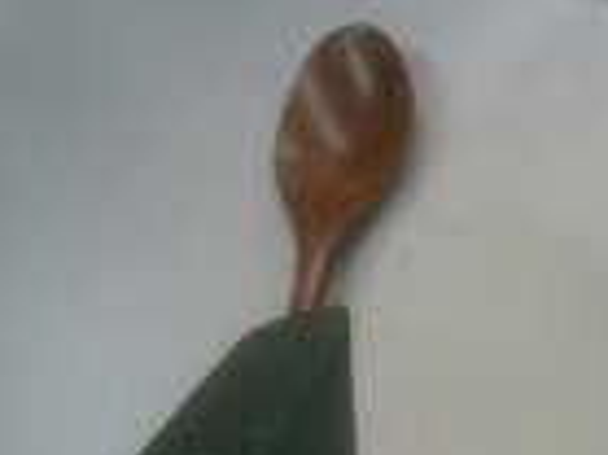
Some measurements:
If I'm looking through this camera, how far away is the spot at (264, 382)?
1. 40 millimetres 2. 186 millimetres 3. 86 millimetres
3
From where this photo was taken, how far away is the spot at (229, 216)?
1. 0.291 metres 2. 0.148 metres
1
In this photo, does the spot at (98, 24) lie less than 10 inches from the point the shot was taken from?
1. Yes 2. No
2
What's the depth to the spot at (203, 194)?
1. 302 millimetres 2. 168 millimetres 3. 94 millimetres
1
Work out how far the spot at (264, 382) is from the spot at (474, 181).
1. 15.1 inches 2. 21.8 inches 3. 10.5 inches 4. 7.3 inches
4
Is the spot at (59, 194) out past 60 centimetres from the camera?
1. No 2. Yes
1
